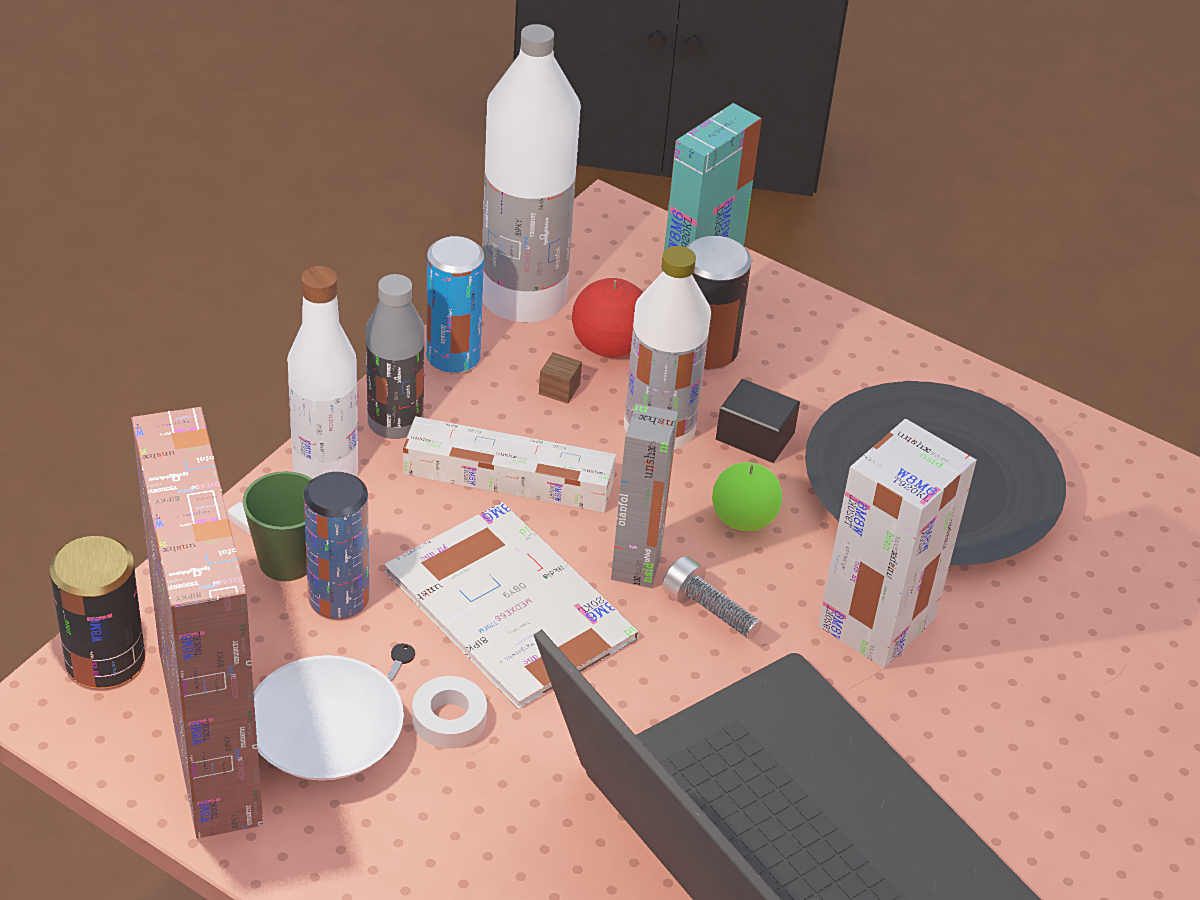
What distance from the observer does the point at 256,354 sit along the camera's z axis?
11.008ft

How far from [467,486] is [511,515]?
0.061 m

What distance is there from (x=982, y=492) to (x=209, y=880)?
31.72 inches

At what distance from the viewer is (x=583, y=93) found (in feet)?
11.984

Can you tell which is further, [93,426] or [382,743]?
[93,426]

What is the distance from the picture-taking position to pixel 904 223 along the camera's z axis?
3702mm

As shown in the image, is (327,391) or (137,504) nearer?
(327,391)

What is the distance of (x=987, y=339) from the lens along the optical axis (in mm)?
3495

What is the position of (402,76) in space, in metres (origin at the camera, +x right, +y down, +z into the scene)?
(-0.358, -0.677, 3.920)

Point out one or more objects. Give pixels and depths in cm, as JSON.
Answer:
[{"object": "bowl", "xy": [326, 717], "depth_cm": 178.4}]

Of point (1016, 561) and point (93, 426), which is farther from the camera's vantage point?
point (93, 426)

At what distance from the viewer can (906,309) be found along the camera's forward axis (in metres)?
3.536

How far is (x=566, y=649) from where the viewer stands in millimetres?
1846

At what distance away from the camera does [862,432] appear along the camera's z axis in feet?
6.786

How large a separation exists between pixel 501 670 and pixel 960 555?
436 millimetres

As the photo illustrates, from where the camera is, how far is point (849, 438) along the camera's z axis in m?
2.059

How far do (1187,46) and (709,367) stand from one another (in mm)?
2384

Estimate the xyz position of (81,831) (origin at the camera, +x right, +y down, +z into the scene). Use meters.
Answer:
(-0.647, 0.476, 2.698)
